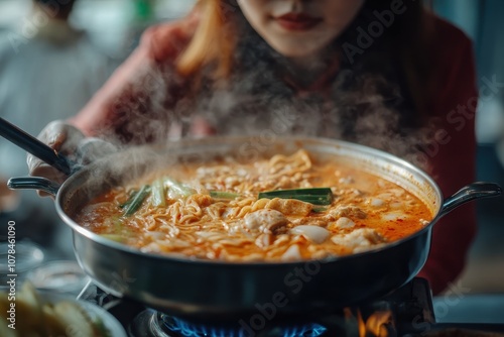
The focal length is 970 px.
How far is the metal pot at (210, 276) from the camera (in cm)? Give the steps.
Edges: (12, 187), (501, 190)
Physical span ≈ 32.7 cm
Apparent span = √((501 - 12)² + (190 - 187)²) = 489 px
Depth = focal length × physical span / apparent span = 970 × 32.7 / 489 = 64.9 cm
